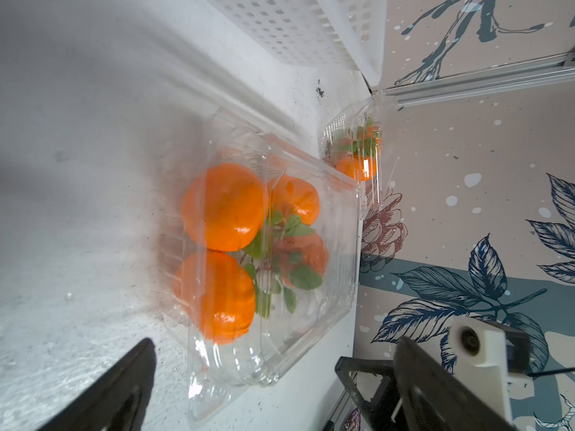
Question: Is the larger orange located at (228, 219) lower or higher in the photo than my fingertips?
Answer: Higher.

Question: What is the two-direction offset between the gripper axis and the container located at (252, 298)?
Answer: Left 1.5 cm, down 3.7 cm.

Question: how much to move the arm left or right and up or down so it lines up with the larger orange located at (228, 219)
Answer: Left 2.8 cm, up 1.6 cm.

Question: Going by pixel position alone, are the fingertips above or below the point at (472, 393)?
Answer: Above.

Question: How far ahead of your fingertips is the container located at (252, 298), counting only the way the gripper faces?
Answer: Approx. 6.0 cm.

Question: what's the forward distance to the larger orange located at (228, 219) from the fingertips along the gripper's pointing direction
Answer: Approx. 7.0 cm.

